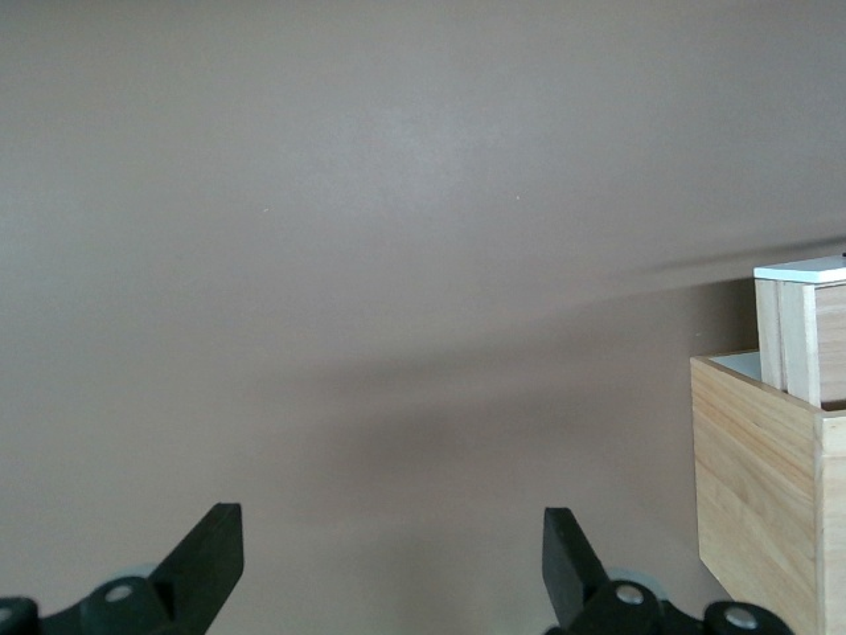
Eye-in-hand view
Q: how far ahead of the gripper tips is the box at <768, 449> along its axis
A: The box at <768, 449> lies ahead of the gripper tips, along the gripper axis, by 28 cm.
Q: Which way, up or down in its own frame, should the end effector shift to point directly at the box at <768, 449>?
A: In the tool frame, pointing straight at the box at <768, 449> requires the gripper to move down.
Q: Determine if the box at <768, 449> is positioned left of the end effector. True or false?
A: false
